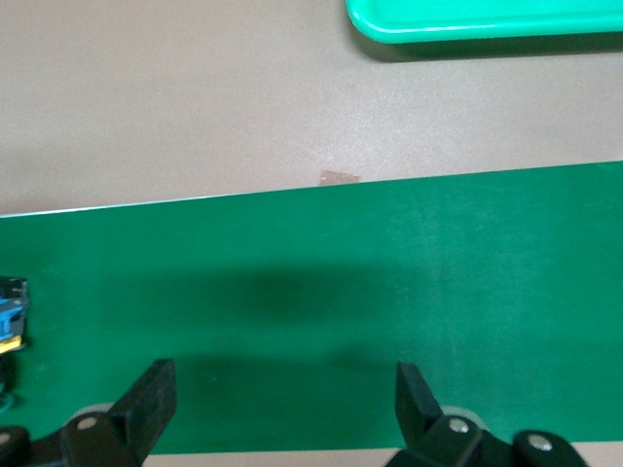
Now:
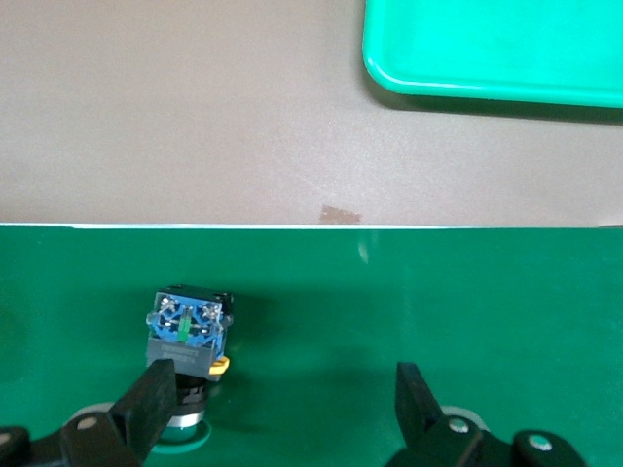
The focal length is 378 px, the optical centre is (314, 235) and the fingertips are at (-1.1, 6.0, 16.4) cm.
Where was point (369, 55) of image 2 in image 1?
[353, 7]
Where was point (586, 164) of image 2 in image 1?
[599, 98]
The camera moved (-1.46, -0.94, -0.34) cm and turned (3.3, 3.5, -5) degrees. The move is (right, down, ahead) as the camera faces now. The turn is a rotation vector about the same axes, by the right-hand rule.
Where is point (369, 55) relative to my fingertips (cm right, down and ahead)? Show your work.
In image 1: (353, 7)
Lens distortion: small
With the camera's turn undone = (353, 7) rotated by (-3.3, -3.5, 5) degrees = (347, 40)
Disparity in x = 347 - 369 = -22 px
Pixels from centre = 347 - 314 = 33 px
Depth = (focal length * move right - pixels from centre * move ahead) / disparity = (378 * (-1.46) - 33 * (-0.34)) / (-22) = (-551.88 - (-11.22)) / (-22) = -540.66 / (-22) = 24.6 cm
Right of the camera = (x - centre x) * depth / focal length = (369 - 314) * 24.6 / 378 = 3.6 cm
Down from the camera = (y - centre y) * depth / focal length = (55 - 235) * 24.6 / 378 = -11.7 cm
From the fingertips = (right, down, depth) - fingertips = (3.6, -11.7, 24.6) - (-1.1, 6.0, 16.4) = (4.7, -17.7, 8.2) cm
Is that point where the fingertips would close? no
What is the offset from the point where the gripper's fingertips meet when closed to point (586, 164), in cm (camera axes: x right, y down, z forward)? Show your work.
In image 1: (599, 98)
Lens distortion: small
With the camera's turn undone = (599, 98) rotated by (-3.3, -3.5, 5) degrees = (569, 150)
Disparity in x = 569 - 586 = -17 px
Pixels from centre = 569 - 314 = 255 px
Depth = (focal length * move right - pixels from centre * move ahead) / disparity = (378 * (-1.46) - 255 * (-0.34)) / (-17) = (-551.88 - (-86.7)) / (-17) = -465.18 / (-17) = 27.4 cm
Right of the camera ≈ 20.0 cm
Down from the camera ≈ -5.2 cm
From the fingertips = (right, down, depth) - fingertips = (20.0, -5.2, 27.4) - (-1.1, 6.0, 16.4) = (21.1, -11.2, 11.0) cm
Is that point where the fingertips would close? no
